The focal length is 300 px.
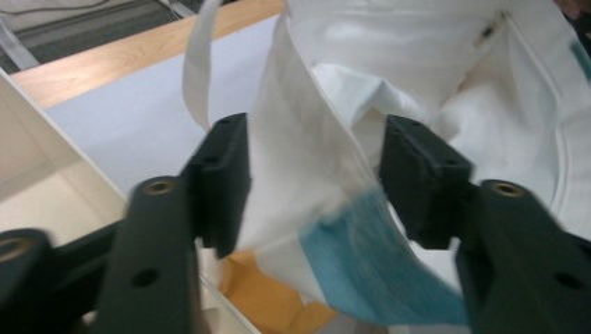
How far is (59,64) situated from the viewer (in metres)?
0.387

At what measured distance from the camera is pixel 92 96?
0.344 m

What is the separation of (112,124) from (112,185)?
235 millimetres

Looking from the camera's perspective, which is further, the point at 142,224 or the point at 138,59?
the point at 138,59

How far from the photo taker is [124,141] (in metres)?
0.315

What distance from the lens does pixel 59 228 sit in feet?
0.816

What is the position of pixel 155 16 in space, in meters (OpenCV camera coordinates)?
(-0.723, -0.782, 1.549)

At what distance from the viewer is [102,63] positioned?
0.404 meters

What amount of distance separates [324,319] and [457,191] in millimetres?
204

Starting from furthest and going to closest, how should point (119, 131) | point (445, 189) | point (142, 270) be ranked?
point (119, 131) → point (445, 189) → point (142, 270)

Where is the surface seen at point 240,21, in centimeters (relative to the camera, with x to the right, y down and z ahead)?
(-9.7, -25.7, 53.1)

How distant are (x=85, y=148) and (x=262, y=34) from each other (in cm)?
31.1

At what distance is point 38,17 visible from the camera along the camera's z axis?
1.355 m

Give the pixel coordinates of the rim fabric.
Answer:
(293,131)

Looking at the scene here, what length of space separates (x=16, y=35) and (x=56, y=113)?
1408 millimetres

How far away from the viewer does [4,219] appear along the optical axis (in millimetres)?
245

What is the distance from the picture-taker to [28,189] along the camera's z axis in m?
0.263
